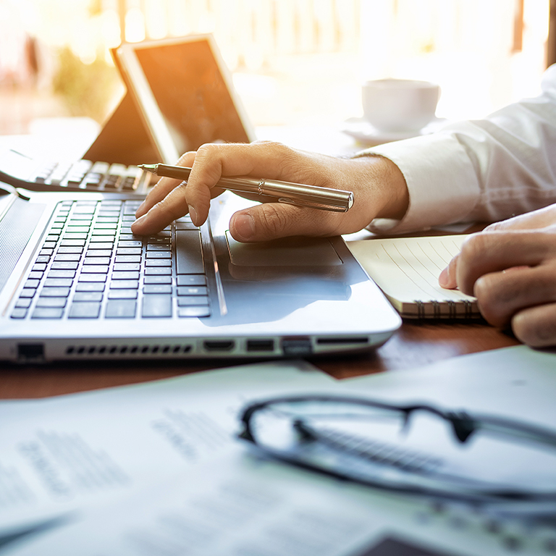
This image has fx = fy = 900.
1. The point at (406, 177): how much farther than the laptop keyboard at (114, 268)?
(1) 22 in
(2) 11 in
(3) 3 in
(4) 5 in
4
2. Who is nearer to the camera, the silver pen or the point at (339, 418)?
(1) the silver pen
(2) the point at (339, 418)
2
3. the camera and the spiral notebook less than 60 in apart?
(1) No
(2) Yes
2
